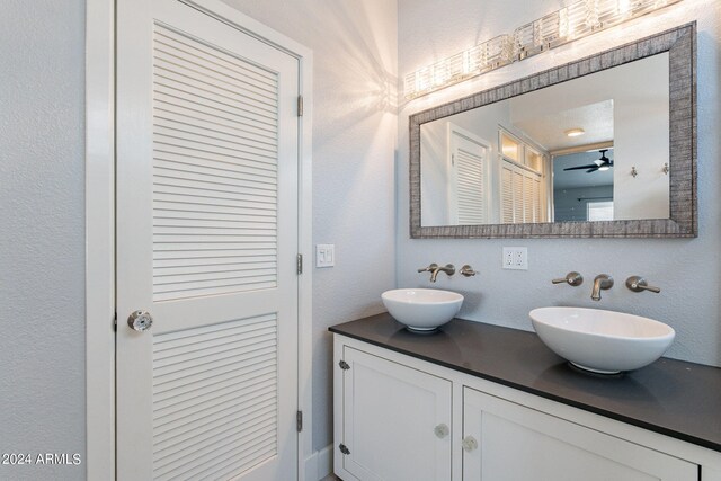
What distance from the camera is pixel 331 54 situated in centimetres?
167

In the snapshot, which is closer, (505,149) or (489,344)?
(489,344)

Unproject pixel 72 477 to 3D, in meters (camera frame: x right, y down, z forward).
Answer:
(-0.85, 0.70, 0.95)

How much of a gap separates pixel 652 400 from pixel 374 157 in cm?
156

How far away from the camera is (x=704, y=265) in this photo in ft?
3.55

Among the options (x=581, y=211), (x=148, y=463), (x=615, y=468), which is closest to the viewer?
(x=615, y=468)

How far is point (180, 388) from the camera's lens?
3.84ft

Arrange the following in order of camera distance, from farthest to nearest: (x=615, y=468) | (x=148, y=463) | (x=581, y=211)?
1. (x=581, y=211)
2. (x=148, y=463)
3. (x=615, y=468)

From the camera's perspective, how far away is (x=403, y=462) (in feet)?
4.12

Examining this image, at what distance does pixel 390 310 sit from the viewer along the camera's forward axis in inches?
58.1

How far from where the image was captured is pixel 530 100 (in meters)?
1.49

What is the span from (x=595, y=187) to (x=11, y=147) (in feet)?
6.36

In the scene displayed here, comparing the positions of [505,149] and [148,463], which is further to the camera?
[505,149]

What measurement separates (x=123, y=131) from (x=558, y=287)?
1.75 metres

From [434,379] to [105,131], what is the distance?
4.48ft

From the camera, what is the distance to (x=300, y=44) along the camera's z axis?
152cm

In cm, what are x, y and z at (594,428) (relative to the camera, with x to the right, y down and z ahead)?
(60, 49, 83)

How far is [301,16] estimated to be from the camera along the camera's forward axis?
1533 mm

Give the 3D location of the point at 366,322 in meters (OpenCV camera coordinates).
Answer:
(0.03, 0.43, 1.66)

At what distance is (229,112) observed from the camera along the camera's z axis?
1.29 meters

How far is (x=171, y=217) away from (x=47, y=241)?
329 mm

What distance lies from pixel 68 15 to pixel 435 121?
5.17ft

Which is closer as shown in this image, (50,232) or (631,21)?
(50,232)
